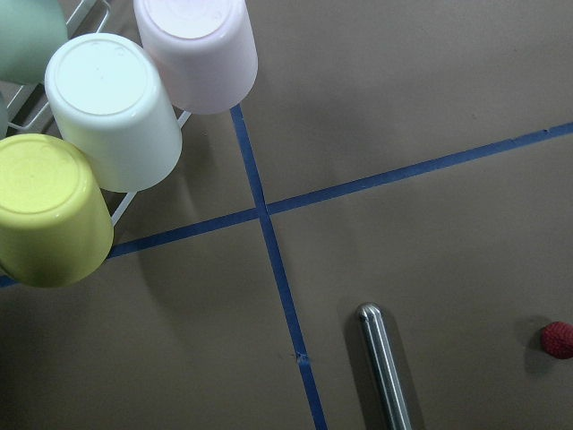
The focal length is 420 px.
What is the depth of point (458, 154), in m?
0.370
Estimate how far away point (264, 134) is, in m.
0.368
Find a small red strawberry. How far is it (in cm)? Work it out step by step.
Location: (557, 339)
Opposite edges: (556, 322), (556, 357)
Apparent span = 357 − 322 = 35 px
Actual span ≈ 3.0 cm
Distance = focal length × actual span / apparent span = 420 × 3.0 / 35 = 36.0 cm
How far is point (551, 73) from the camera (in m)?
0.373
